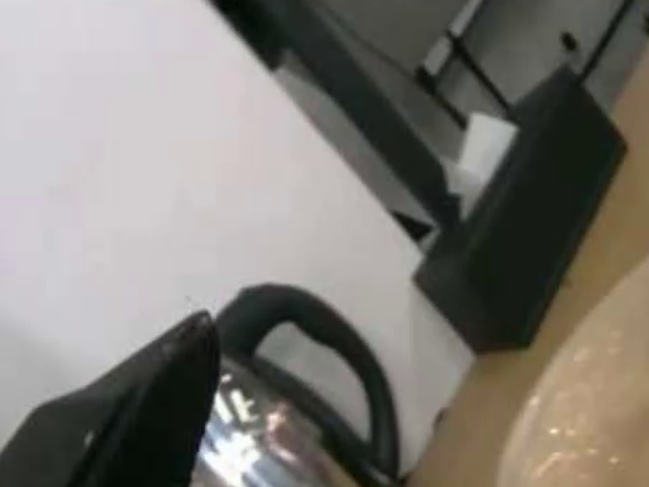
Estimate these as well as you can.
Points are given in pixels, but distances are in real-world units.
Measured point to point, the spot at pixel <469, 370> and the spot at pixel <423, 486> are 11.0 centimetres apart.
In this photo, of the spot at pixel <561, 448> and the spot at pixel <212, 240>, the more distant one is the spot at pixel <212, 240>.
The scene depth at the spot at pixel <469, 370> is 70.5 centimetres.
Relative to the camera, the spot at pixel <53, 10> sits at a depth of 67.0 centimetres.
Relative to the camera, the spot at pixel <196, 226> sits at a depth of 67.9 centimetres.
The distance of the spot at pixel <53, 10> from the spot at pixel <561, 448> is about 54.8 centimetres.
